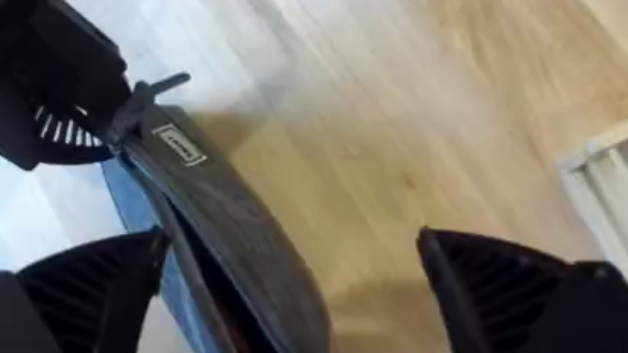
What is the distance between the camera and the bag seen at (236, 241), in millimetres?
314 mm

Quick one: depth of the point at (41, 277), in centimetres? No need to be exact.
15 cm

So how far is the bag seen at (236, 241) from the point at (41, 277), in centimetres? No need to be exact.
17 cm

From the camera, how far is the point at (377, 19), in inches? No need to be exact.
17 in

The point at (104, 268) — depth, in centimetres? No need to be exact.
15 cm

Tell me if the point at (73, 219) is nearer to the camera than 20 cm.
no

